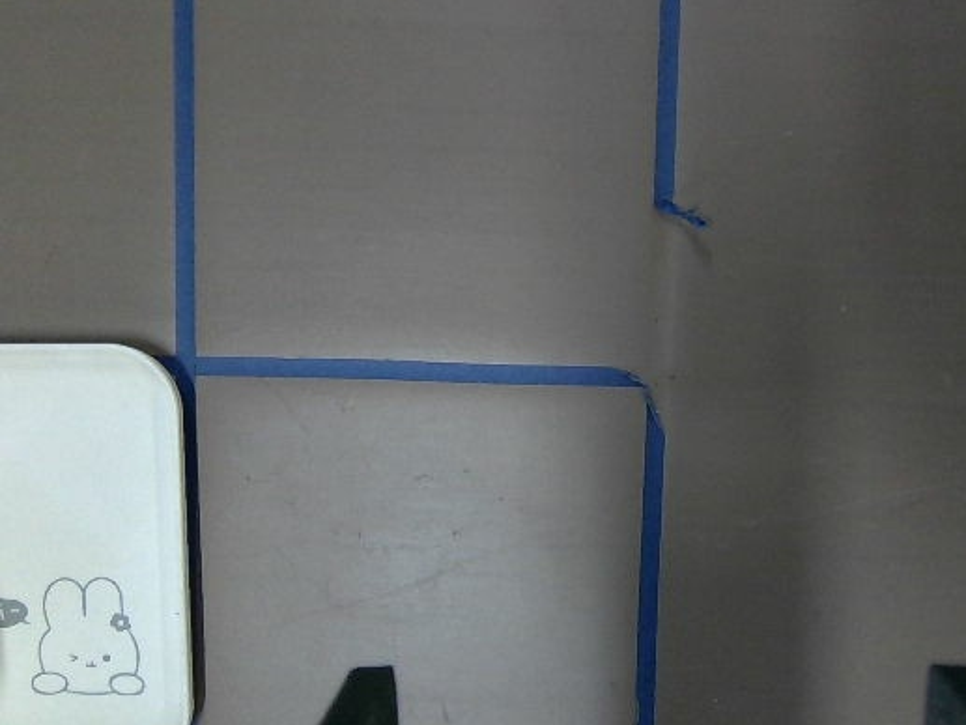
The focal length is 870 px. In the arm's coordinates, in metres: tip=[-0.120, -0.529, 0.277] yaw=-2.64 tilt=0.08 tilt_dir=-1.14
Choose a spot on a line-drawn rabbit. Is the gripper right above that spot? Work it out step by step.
Line-drawn rabbit: at (88, 653)
Going straight down, the gripper lands at: (629, 466)
Offset right in the picture ≈ -0.284 m
Offset up in the picture ≈ -0.092 m
Picture right, in the arm's axes = (cos(yaw), sin(yaw)) = (cos(-2.64), sin(-2.64)) = (-0.877, -0.481)
Picture up, in the arm's axes = (-sin(yaw), cos(yaw)) = (0.481, -0.877)
Move = offset right × picture right + offset up × picture up = -0.284 × (-0.877, -0.481) + (-0.092) × (0.481, -0.877) = (0.205, 0.217) m
Target = tip + move = (-0.120, -0.529) + (0.205, 0.217) = (0.085, -0.312) m
Length of the move = √(0.205² + 0.217²) = 0.299 m
Lined up (within 0.02 m)? 0.299 ≥ 0.02, so no
